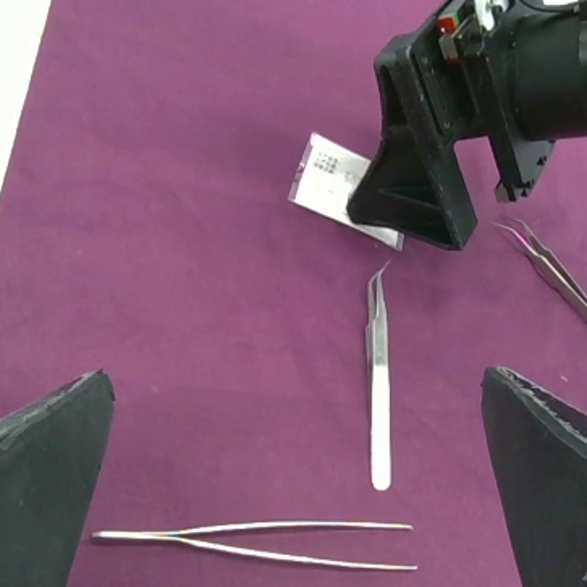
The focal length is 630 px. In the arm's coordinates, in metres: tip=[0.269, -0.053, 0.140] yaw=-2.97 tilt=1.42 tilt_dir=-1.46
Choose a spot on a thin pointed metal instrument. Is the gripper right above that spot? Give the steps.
Thin pointed metal instrument: pixel (186, 537)
Spot straight below the gripper: (186, 501)
Error right in the image ≈ 0.002 m
Error up in the image ≈ -0.013 m
Image right, in the arm's axes = (cos(yaw), sin(yaw)) = (cos(-2.97), sin(-2.97)) = (-0.985, -0.171)
Image up, in the arm's axes = (-sin(yaw), cos(yaw)) = (0.171, -0.985)
Move = error right × image right + error up × image up = 0.002 × (-0.985, -0.171) + (-0.013) × (0.171, -0.985) = (-0.004, 0.012) m
New position = tip + move = (0.269, -0.053) + (-0.004, 0.012) = (0.265, -0.041) m
Length of the move = √((-0.004)² + 0.012²) = 0.013 m
Lined up (within 0.02 m)? 0.013 < 0.02, so yes
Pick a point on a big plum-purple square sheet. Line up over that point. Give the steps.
Big plum-purple square sheet: pixel (222, 18)
Spot straight below the gripper: (186, 501)
Error right in the image ≈ -0.013 m (measured parallel to the ground, though from here the point appears right of the landing spot)
Error up in the image ≈ 0.298 m
Image right, in the arm's axes = (cos(yaw), sin(yaw)) = (cos(-2.97), sin(-2.97)) = (-0.985, -0.171)
Image up, in the arm's axes = (-sin(yaw), cos(yaw)) = (0.171, -0.985)
Move = error right × image right + error up × image up = -0.013 × (-0.985, -0.171) + 0.298 × (0.171, -0.985) = (0.064, -0.291) m
New position = tip + move = (0.269, -0.053) + (0.064, -0.291) = (0.333, -0.344) m
Length of the move = √(0.064² + (-0.291)²) = 0.298 m
Lined up already (within 0.02 m)? 0.298 ≥ 0.02, so no
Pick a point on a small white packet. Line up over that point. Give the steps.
Small white packet: pixel (330, 172)
Spot straight below the gripper: (186, 501)
Error right in the image ≈ 0.060 m
Error up in the image ≈ 0.189 m
Image right, in the arm's axes = (cos(yaw), sin(yaw)) = (cos(-2.97), sin(-2.97)) = (-0.985, -0.171)
Image up, in the arm's axes = (-sin(yaw), cos(yaw)) = (0.171, -0.985)
Move = error right × image right + error up × image up = 0.060 × (-0.985, -0.171) + 0.189 × (0.171, -0.985) = (-0.027, -0.196) m
New position = tip + move = (0.269, -0.053) + (-0.027, -0.196) = (0.242, -0.249) m
Length of the move = √((-0.027)² + (-0.196)²) = 0.198 m
Lined up already (within 0.02 m)? 0.198 ≥ 0.02, so no
